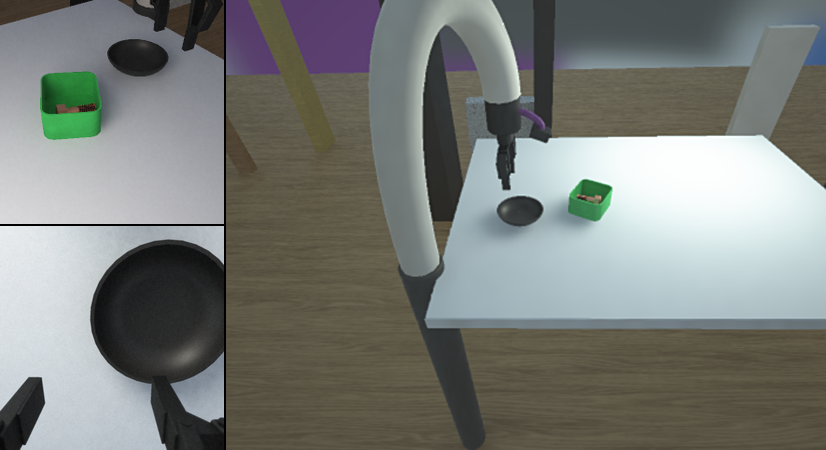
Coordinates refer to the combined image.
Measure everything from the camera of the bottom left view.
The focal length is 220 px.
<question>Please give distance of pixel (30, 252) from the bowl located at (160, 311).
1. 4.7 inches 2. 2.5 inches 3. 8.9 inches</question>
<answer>1</answer>
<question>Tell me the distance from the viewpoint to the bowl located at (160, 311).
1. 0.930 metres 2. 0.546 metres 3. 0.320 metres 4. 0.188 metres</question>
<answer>4</answer>
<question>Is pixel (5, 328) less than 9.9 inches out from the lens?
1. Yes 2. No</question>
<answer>1</answer>
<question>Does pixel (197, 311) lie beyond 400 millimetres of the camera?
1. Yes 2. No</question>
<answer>2</answer>
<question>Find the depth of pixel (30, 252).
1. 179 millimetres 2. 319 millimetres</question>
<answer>1</answer>
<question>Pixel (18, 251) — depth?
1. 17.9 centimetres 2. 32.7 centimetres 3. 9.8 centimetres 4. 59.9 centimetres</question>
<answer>1</answer>
